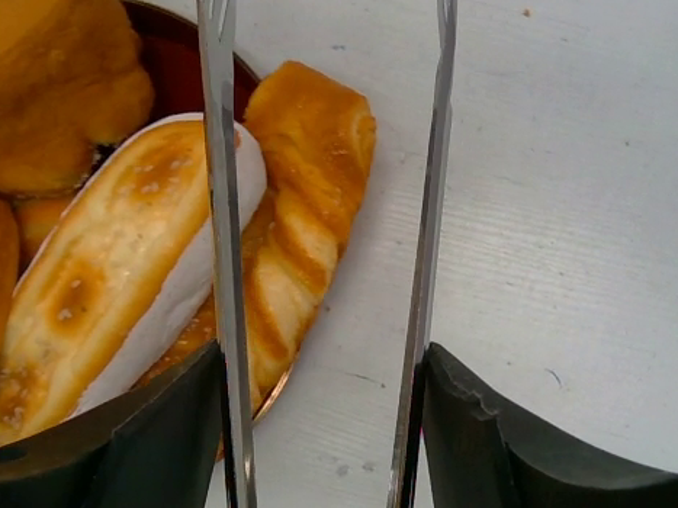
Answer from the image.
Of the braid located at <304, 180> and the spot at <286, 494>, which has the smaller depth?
the braid located at <304, 180>
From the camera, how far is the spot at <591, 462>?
about 7.1 cm
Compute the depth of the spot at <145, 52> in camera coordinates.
about 35.6 cm
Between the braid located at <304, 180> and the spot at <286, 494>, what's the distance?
about 18.8 cm
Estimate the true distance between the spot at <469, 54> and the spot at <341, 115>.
about 11.4 cm
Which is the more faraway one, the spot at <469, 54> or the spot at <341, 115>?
the spot at <469, 54>
